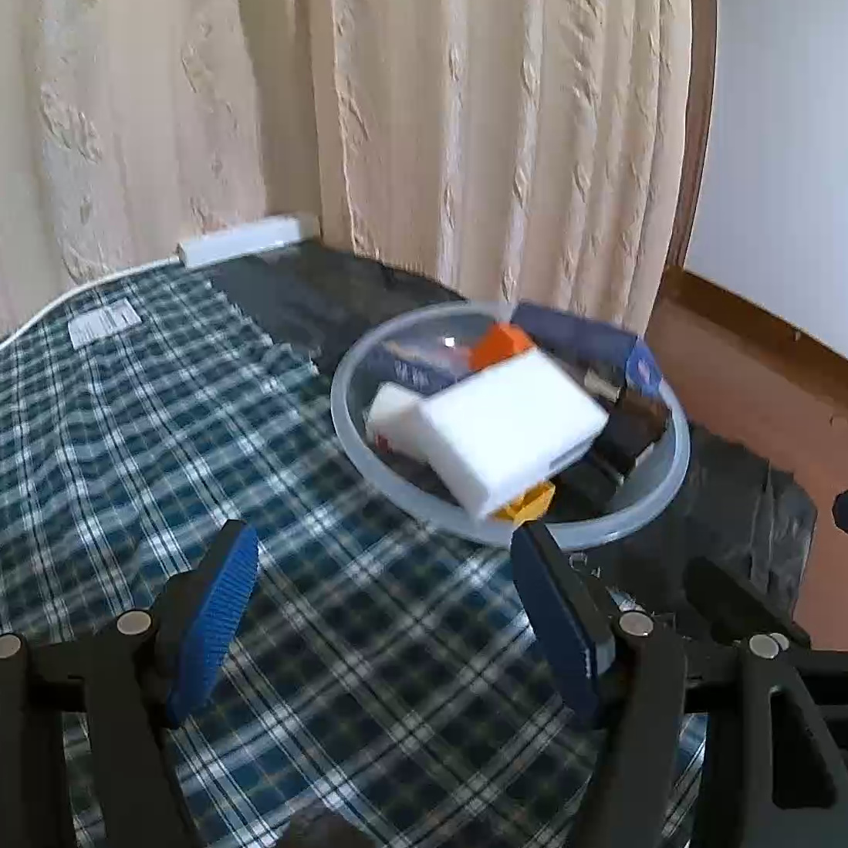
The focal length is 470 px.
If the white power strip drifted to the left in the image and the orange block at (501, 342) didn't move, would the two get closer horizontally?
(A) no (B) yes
(A)
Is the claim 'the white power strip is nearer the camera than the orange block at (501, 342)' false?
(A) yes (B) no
(A)
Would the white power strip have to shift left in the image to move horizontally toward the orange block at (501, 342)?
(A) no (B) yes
(A)
